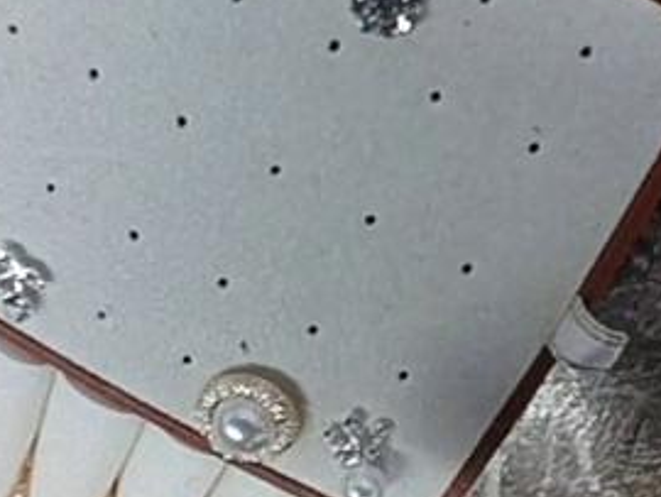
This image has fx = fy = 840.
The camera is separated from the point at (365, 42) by 10.4 centimetres.
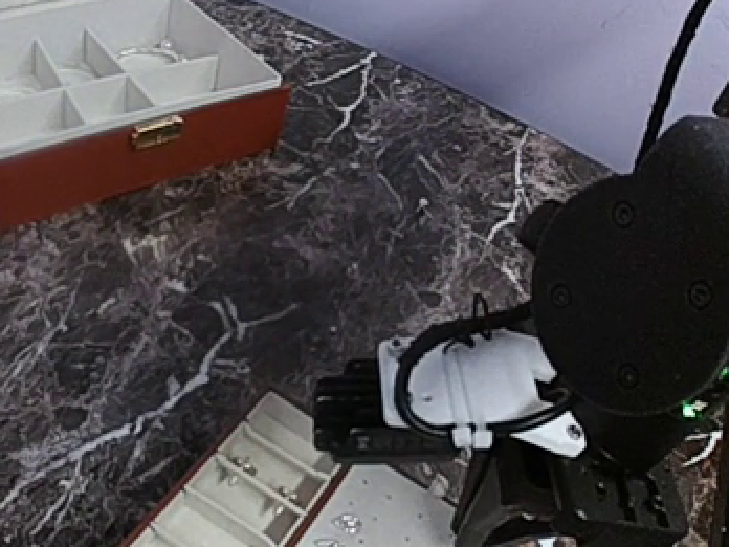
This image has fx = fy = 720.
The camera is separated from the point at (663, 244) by 15.8 centimetres.
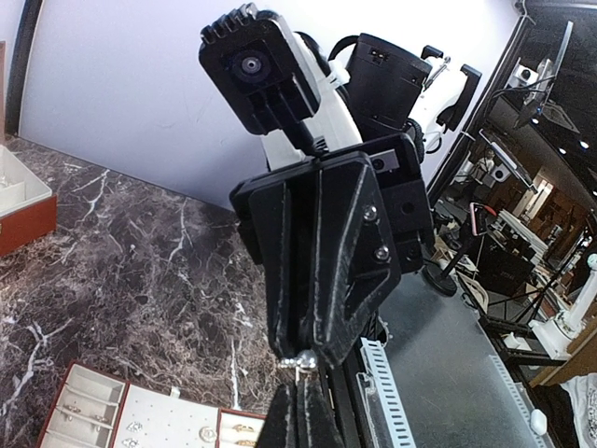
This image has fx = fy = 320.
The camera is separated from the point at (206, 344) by 35.3 centimetres.
